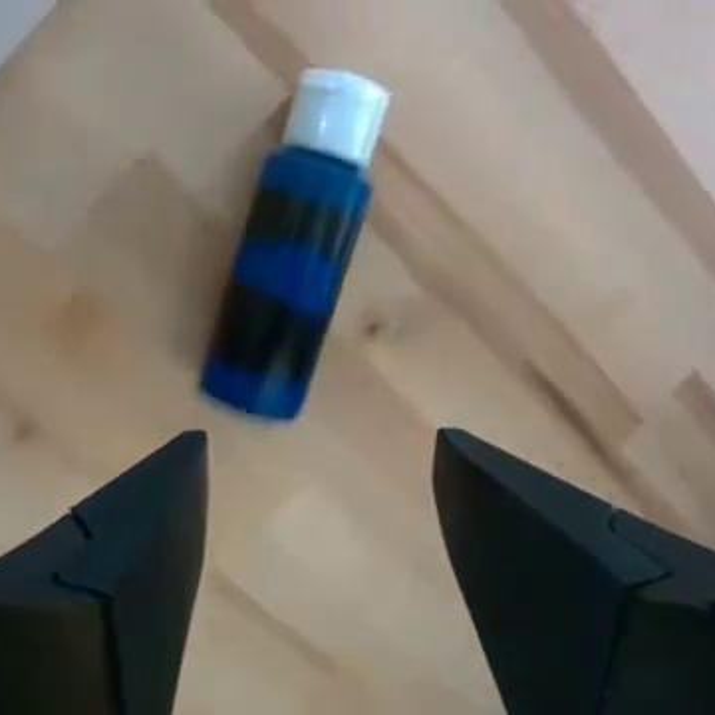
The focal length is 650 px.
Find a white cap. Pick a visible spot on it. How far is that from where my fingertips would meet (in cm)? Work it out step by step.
Where the fingertips would meet: pixel (338, 461), depth: about 10.9 cm
White cap: pixel (342, 100), depth: about 17.8 cm
Ahead = object depth - fingertip depth = 17.8 - 10.9 = 6.9 cm
Right of the fingertips: about 0.8 cm
Down from the fingertips: about -8.8 cm
Distance = sqrt(ahead^2 + right^2 + down^2) = sqrt(6.9^2 + 0.8^2 + (-8.8)^2) = 11.2 cm
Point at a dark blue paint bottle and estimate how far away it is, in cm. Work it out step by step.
Pixel: (310, 199)
Edge pixels: (243, 410), (351, 74)
Apparent span = sqrt((351 - 243)^2 + (410 - 74)^2) = 353 px
Actual span: about 9.9 cm
Depth = focal length * actual span / apparent span = 650 * 9.9 / 353 = 18.2 cm
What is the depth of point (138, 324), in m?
0.208
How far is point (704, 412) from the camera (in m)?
0.256
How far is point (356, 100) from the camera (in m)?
0.179
